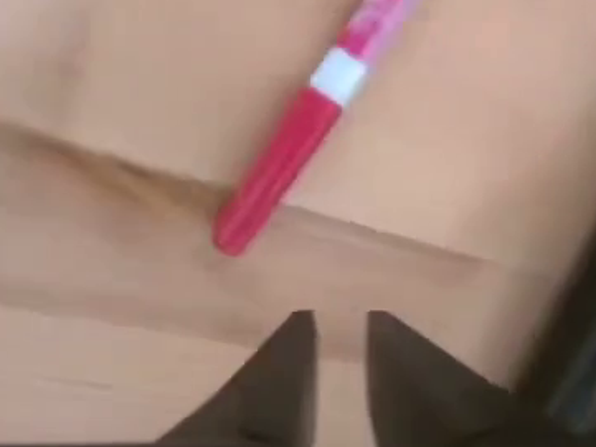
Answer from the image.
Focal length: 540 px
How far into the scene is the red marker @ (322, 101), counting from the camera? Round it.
13 centimetres

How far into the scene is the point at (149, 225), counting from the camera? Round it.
14 centimetres

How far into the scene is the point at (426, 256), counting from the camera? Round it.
17 centimetres

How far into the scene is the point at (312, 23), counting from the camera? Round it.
13 centimetres

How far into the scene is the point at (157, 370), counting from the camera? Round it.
15 centimetres

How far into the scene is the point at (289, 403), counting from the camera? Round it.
7 centimetres

